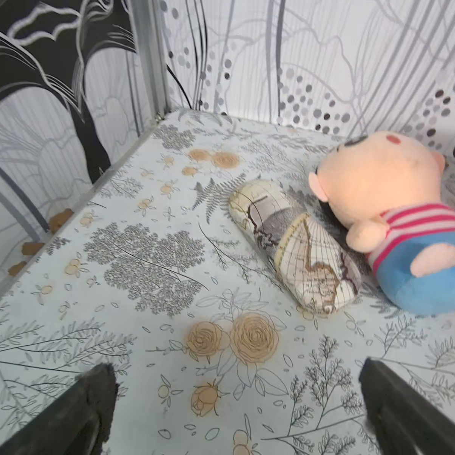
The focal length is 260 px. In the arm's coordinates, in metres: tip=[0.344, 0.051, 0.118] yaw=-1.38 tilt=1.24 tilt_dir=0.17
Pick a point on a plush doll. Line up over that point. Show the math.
Plush doll: pixel (417, 237)
Spot straight below the gripper: (224, 427)
Offset right in the picture ≈ 0.143 m
Offset up in the picture ≈ 0.101 m
Picture right, in the arm's axes = (cos(yaw), sin(yaw)) = (cos(-1.38), sin(-1.38)) = (0.190, -0.982)
Picture up, in the arm's axes = (-sin(yaw), cos(yaw)) = (0.982, 0.190)
Move = offset right × picture right + offset up × picture up = 0.143 × (0.190, -0.982) + 0.101 × (0.982, 0.190) = (0.126, -0.121) m
New position = tip + move = (0.344, 0.051) + (0.126, -0.121) = (0.470, -0.070) m
Length of the move = √(0.126² + (-0.121)²) = 0.175 m
Lined up to begin with (within 0.02 m)? 0.175 ≥ 0.02, so no
